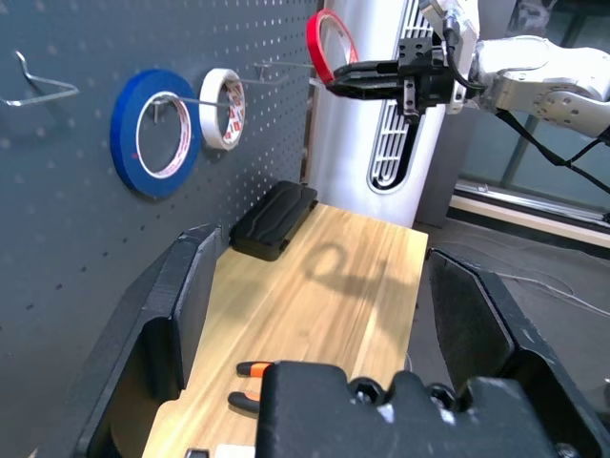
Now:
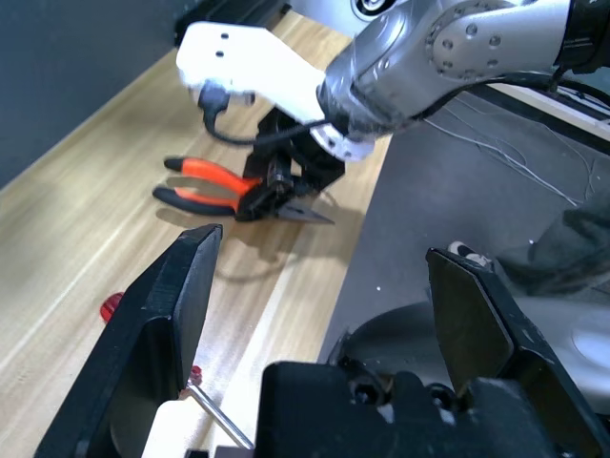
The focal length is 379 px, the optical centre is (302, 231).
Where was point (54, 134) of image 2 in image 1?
hidden
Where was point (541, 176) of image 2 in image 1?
[595, 305]
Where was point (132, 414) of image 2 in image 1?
on the gripper
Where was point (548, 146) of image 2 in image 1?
[592, 272]
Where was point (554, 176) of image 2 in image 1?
[609, 303]
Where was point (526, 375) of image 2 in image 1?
on the gripper
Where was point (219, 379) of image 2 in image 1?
out of view
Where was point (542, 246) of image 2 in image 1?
out of view
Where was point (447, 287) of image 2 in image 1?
on the gripper
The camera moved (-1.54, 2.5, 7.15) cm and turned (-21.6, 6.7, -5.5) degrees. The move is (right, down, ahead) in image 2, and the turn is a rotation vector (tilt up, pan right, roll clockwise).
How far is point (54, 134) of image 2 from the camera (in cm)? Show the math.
Same point in image 1: hidden, so can't triangulate
Depth ~ 33.1 cm
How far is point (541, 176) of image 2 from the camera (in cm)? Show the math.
Same point in image 1: (595, 305)
Lens distortion: small
Without the rotation = (595, 305) rotated by (21.6, -6.7, 5.5) degrees = (526, 184)
Shift in x = 526 - 541 = -15 px
Pixels from centre = 526 - 302 = 224 px
Depth = (focal length * move right - pixels from centre * move ahead) / shift = (379 * (-1.54) - 224 * 7.15) / (-15) = (-583.66 - 1601.6) / (-15) = -2185.26 / (-15) = 145.7 cm
